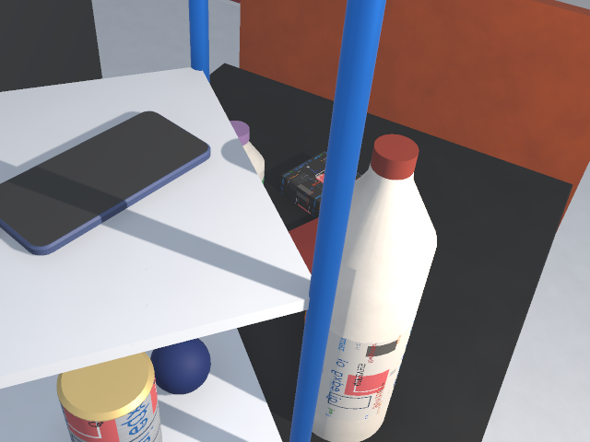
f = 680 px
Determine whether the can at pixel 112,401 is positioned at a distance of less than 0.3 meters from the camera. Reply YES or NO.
NO
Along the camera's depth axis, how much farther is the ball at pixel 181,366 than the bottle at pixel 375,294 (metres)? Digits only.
0.122
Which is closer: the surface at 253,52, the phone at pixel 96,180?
phone at pixel 96,180
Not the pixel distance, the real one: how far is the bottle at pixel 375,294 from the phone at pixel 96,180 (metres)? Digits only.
0.216
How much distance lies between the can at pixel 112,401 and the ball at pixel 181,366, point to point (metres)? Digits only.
0.104
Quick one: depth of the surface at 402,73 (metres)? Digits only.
1.046
